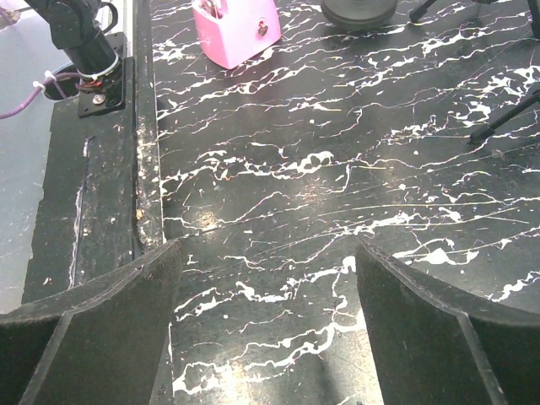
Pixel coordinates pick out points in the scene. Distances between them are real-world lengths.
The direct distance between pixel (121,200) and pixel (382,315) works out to 356 millimeters.
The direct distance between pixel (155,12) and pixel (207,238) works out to 492 millimeters.
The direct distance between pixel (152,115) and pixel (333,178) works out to 273 millimeters.
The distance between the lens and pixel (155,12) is 604 millimeters.
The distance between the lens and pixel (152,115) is 461 millimeters.
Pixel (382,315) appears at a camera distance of 112 millimeters.
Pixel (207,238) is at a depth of 344 millimeters.
